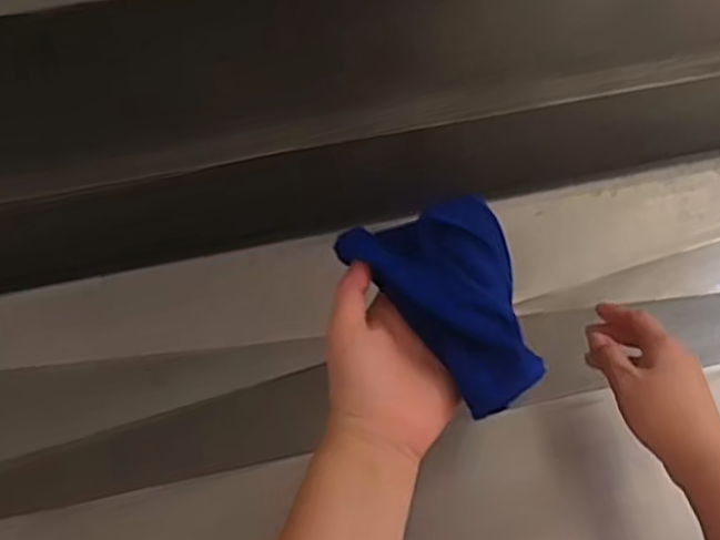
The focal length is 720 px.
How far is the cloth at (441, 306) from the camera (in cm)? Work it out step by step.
Edges: (354, 227), (508, 408)
True span ≈ 15.7 cm
Span in the image = √((508 − 354)² + (408 − 227)²) = 238 px
Depth = focal length × true span / span in the image = 720 × 15.7 / 238 = 47.5 cm
